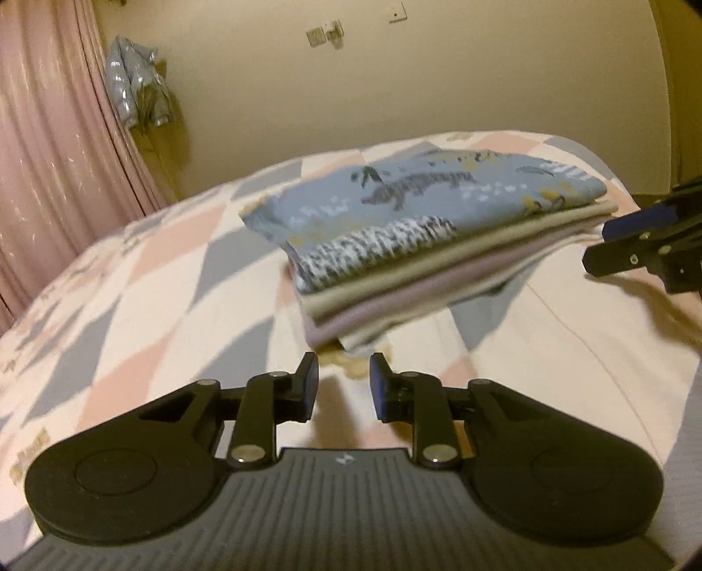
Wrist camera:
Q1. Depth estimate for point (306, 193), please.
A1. approx. 29.4cm

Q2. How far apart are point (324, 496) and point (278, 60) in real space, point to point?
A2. approx. 194.2cm

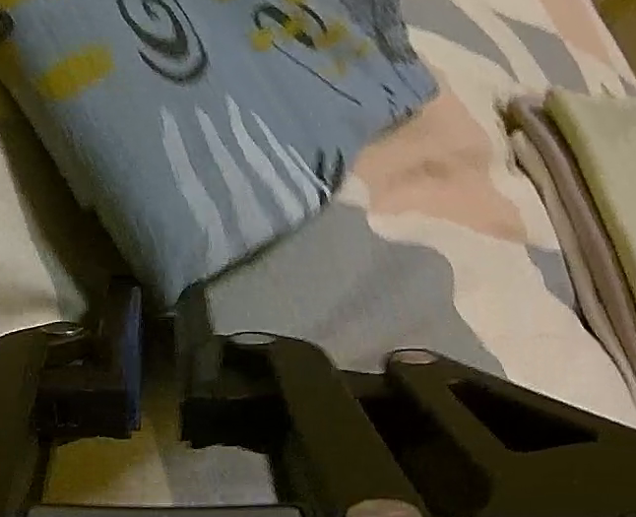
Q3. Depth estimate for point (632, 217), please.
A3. approx. 39.2cm

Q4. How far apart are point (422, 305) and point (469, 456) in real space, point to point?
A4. approx. 16.0cm

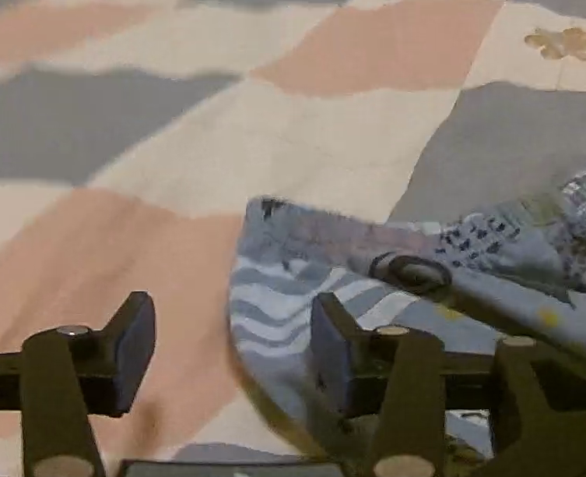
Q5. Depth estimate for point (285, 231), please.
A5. approx. 22.1cm

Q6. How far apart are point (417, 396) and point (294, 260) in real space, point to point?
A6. approx. 13.1cm

